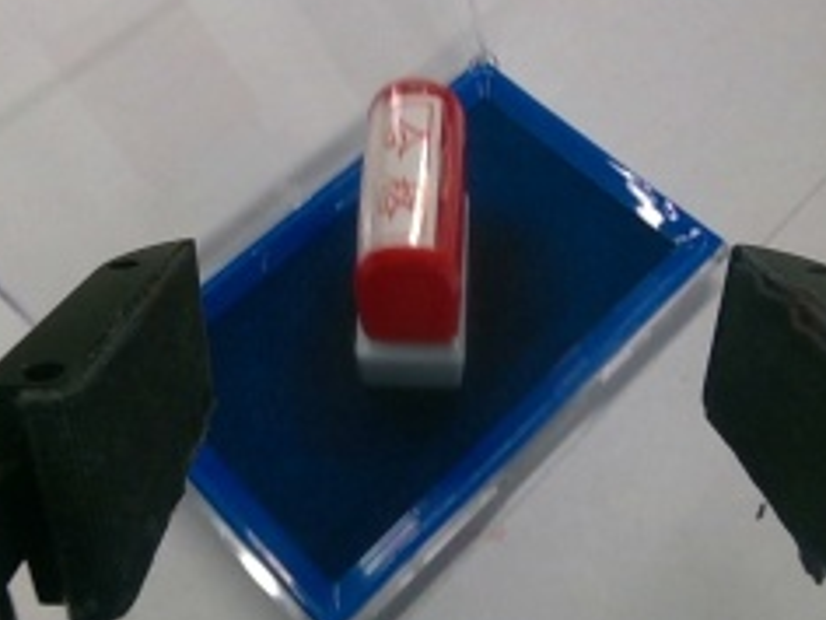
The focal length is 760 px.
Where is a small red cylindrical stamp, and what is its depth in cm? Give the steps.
Pixel: (411, 204)
Edges: (409, 82), (409, 341)
Span in pixels = 341 − 82 = 259 px
Physical span ≈ 5.2 cm
Depth = focal length × physical span ÷ span in pixels = 760 × 5.2 ÷ 259 = 15.3 cm
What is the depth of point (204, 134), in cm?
22.1
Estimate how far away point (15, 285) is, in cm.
20.4
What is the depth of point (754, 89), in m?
0.22
